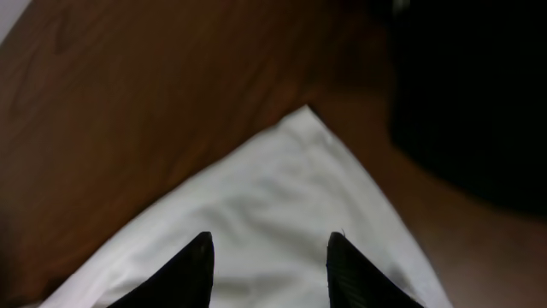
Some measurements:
Please estimate how far the white fabric at 289,192 lies ahead of the gripper tips along its pointing axis. [centimeters] Answer in JSON.
Answer:
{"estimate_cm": 13.3}
Operator check: the white fabric at 289,192 left or right of TCP? Answer in JSON.
Answer:
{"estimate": "right"}
